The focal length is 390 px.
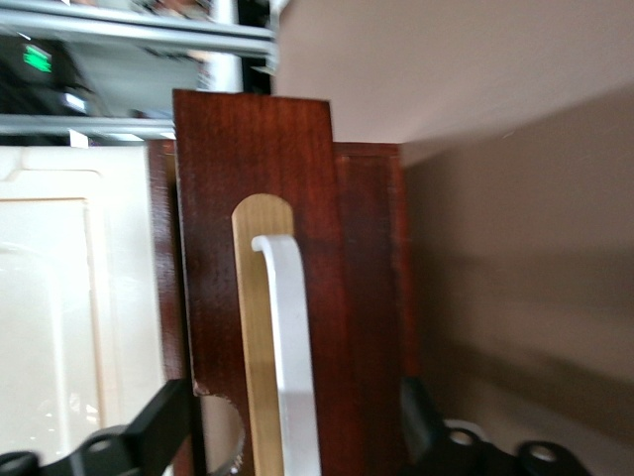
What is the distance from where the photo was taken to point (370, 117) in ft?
1.23

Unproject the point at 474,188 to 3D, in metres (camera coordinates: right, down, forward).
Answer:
(0.101, -0.036, 0.252)

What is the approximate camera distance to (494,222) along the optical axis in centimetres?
23.7

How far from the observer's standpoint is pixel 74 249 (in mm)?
261

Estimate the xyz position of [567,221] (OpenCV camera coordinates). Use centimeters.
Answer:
(12.5, -1.1, 19.2)

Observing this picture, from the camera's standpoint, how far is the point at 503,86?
0.728 ft

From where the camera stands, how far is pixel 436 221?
0.959ft

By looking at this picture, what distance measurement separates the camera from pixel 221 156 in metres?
0.18

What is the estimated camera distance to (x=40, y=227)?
10.03 inches

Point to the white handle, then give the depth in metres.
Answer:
(292, 358), 0.152 metres

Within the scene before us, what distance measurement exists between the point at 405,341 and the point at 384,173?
0.489ft

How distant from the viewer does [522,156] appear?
0.703ft

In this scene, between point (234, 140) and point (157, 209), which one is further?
point (157, 209)

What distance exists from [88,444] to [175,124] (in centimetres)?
13.1

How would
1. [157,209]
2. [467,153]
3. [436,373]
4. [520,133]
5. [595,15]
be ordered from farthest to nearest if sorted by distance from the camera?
[436,373] > [157,209] > [467,153] > [520,133] > [595,15]

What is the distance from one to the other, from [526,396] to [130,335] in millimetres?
262

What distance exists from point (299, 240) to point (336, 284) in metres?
0.03

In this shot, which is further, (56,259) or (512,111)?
(56,259)
